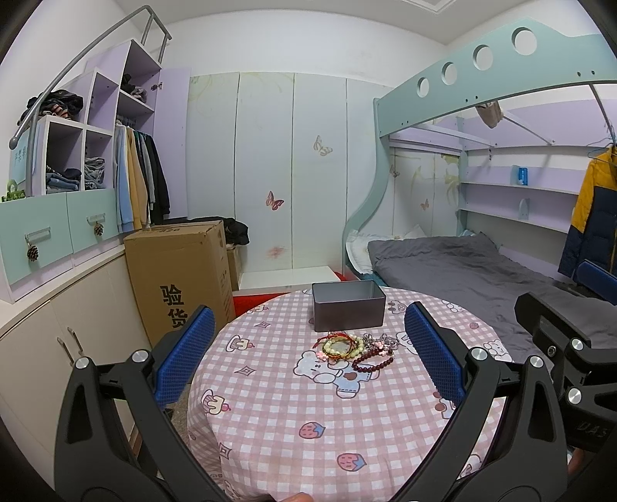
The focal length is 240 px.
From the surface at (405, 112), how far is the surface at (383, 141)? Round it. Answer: 16 inches
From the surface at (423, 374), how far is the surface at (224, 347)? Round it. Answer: 13 inches
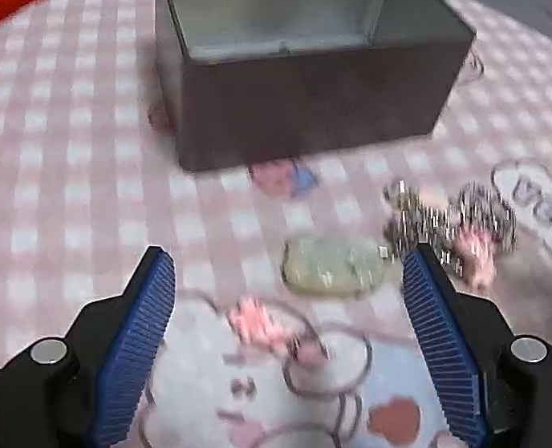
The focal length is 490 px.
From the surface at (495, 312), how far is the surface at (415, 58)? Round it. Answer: 6 inches
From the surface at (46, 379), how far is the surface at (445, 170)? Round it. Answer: 9 inches
